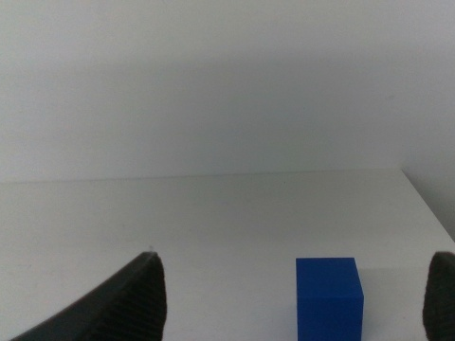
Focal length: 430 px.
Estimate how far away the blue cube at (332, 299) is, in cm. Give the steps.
Real span ≈ 4.9 cm
Opposite edges: (297, 299), (363, 299)
Apparent span = 363 - 297 = 66 px
Distance = focal length · real span / apparent span = 430 · 4.9 / 66 = 31.9 cm
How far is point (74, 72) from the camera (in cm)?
60.2
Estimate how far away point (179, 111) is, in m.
0.63
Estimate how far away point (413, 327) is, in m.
0.36
